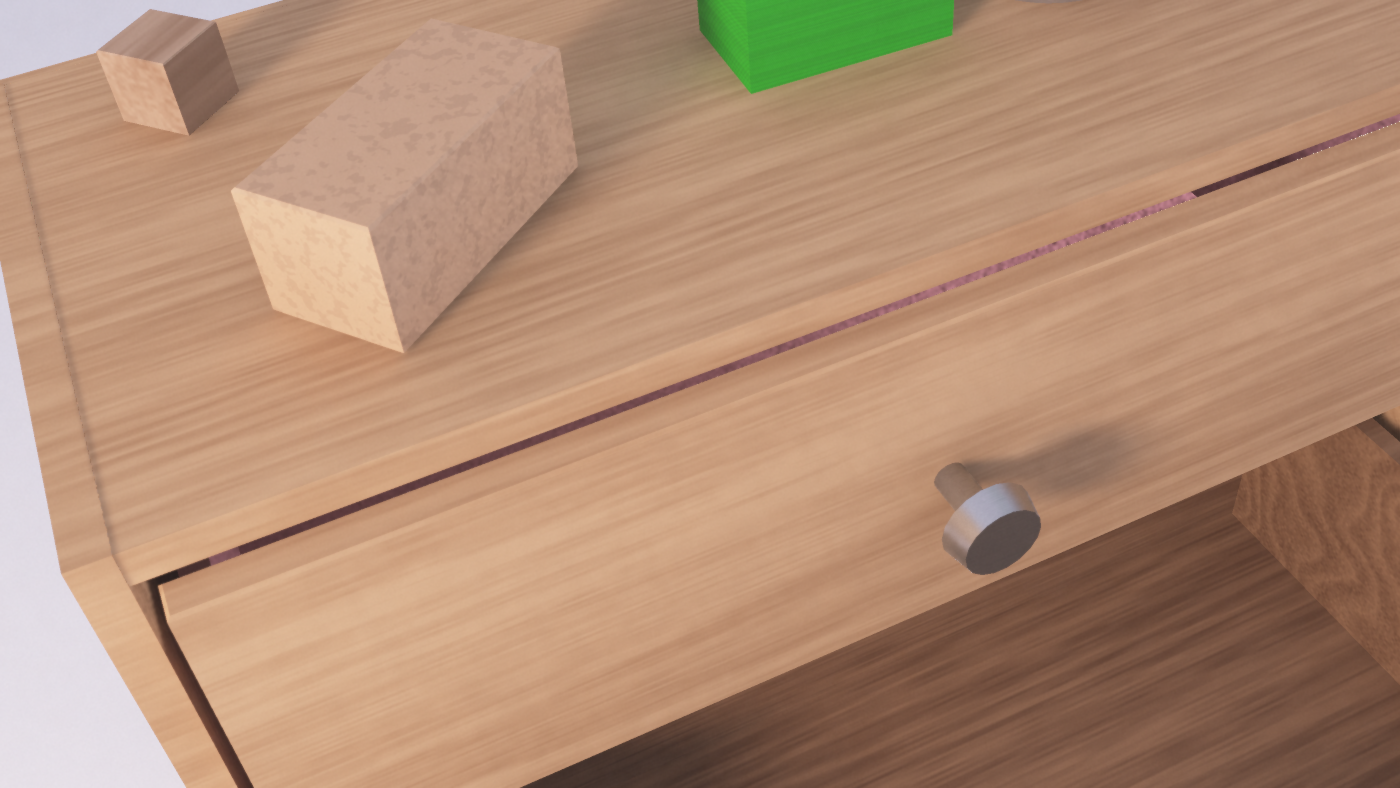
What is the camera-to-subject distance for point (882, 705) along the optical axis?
1.976 feet

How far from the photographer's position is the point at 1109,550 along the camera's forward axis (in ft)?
2.080

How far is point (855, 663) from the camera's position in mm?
604

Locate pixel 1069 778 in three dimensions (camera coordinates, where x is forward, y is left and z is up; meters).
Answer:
(0.573, -0.140, -0.146)

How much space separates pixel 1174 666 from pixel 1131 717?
0.103ft

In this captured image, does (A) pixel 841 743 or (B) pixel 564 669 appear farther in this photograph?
(A) pixel 841 743

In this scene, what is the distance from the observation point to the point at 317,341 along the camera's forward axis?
380mm

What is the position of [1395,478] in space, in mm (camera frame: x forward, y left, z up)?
(552, -254, -31)

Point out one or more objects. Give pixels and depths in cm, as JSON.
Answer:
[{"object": "cube", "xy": [168, 71], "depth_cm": 43.5}]

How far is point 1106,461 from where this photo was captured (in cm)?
46.0

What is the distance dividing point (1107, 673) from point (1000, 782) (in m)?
0.068

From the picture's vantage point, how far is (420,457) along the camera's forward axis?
0.354 metres

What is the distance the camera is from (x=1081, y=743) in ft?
1.915

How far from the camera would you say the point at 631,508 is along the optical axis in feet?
1.244

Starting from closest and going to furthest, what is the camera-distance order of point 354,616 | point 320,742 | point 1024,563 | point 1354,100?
point 354,616, point 320,742, point 1354,100, point 1024,563

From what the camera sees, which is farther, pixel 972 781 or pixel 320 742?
pixel 972 781

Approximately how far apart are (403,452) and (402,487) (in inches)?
6.89

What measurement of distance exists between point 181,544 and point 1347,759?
1.447 feet
